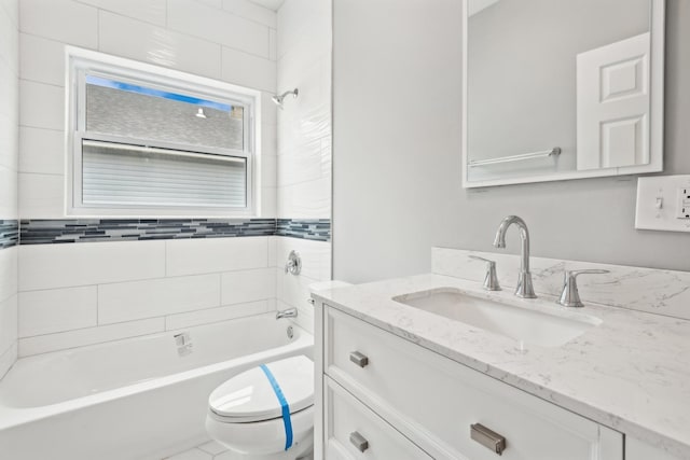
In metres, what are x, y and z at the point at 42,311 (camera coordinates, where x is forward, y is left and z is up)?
(1.81, 1.64, -0.44)

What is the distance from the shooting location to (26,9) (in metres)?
1.74

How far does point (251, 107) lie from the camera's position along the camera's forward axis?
2.57 m

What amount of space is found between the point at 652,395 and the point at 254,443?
1157 millimetres

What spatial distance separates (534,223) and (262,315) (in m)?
2.00

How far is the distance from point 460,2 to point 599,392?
1.28 meters

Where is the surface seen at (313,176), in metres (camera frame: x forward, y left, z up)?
(2.09, 0.20, 0.34)

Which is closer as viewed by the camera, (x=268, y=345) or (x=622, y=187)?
(x=622, y=187)

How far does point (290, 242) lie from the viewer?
7.81ft

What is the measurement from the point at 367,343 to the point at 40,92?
2.18m

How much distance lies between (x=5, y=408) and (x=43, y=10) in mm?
1945

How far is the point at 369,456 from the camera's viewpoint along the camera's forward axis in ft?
2.64

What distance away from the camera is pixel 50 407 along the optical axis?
1.32 metres

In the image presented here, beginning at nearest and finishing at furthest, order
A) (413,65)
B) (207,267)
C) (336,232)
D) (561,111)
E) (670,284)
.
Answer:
(670,284)
(561,111)
(413,65)
(336,232)
(207,267)

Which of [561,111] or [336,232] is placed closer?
[561,111]

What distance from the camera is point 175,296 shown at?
2184mm

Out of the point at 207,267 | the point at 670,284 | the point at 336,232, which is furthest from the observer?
the point at 207,267

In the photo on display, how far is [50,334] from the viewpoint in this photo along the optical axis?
183 cm

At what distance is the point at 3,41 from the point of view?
5.00ft

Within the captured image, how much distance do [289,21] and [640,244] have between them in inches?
94.8

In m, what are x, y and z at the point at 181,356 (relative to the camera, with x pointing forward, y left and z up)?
(2.15, 1.05, -0.81)

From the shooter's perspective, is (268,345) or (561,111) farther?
(268,345)

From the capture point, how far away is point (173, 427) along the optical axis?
152cm
